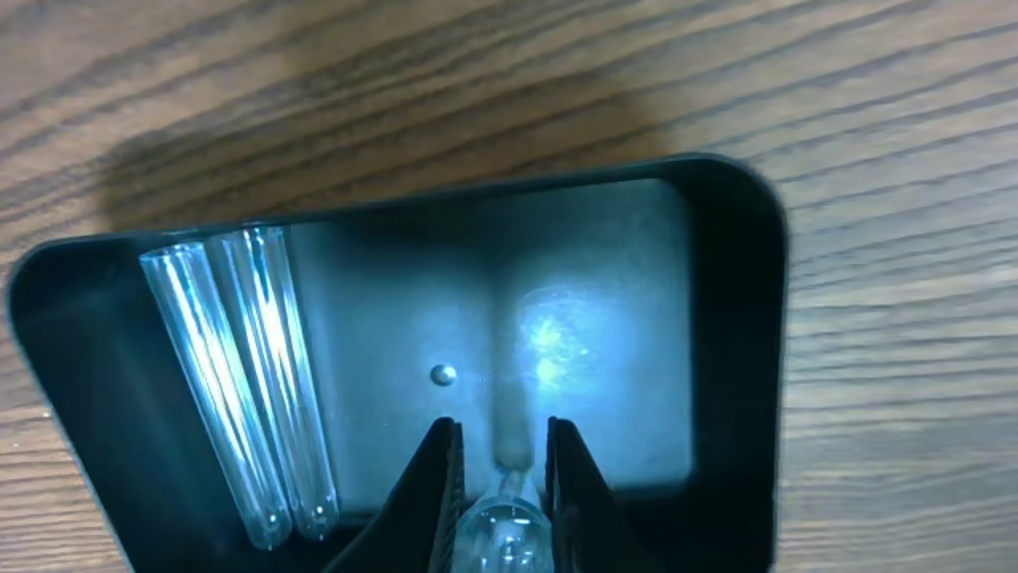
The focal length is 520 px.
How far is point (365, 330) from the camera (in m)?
0.168
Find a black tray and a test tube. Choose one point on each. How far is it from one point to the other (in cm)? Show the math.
Black tray: at (616, 263), depth ≈ 15.9 cm
Test tube: at (178, 271), depth ≈ 15.5 cm
Difference in the image plane ≈ 13.1 cm
Depth difference = 15.9 − 15.5 = 0.4 cm
Distance = √(difference in the image plane² + depth difference²) = √(13.1² + 0.4²) = 13.1 cm
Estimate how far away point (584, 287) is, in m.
0.162
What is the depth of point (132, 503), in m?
0.145
